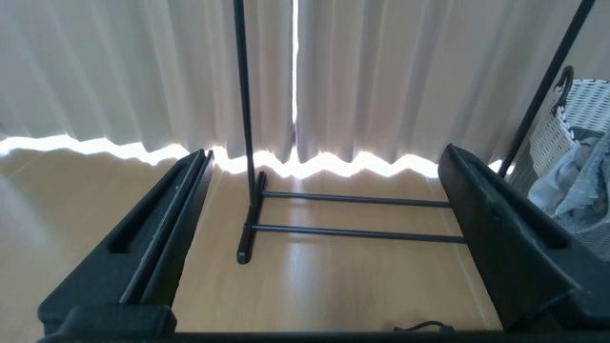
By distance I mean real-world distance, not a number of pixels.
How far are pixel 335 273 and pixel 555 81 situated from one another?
0.926 metres

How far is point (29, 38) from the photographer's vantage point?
1.078 metres

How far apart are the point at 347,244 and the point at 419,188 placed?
0.397m

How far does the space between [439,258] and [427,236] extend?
77mm

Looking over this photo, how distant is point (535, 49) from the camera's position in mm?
945

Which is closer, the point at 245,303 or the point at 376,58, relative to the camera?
the point at 245,303

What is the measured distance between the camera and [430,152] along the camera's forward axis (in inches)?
46.90

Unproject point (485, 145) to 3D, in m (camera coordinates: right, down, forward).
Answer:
(0.693, -0.092, 1.154)

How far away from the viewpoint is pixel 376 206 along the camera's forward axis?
1.083 m

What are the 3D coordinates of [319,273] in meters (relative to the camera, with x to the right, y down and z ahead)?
(0.051, 0.294, 0.870)

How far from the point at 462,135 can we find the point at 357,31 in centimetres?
55.5

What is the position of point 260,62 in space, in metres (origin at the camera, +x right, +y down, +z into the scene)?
(-0.138, -0.364, 1.046)

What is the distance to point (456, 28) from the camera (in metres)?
0.934

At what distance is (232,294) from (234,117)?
24.80 inches

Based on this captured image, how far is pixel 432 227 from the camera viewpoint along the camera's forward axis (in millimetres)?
1009

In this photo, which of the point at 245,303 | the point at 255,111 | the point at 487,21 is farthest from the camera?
the point at 255,111

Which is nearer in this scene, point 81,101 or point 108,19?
point 108,19

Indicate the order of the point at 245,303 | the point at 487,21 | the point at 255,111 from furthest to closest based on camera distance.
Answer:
the point at 255,111, the point at 487,21, the point at 245,303

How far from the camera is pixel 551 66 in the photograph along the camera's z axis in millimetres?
702

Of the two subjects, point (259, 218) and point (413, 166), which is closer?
point (259, 218)

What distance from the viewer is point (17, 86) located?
3.948 feet

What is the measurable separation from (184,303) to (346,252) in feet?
1.540

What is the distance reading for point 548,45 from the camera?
3.066 feet
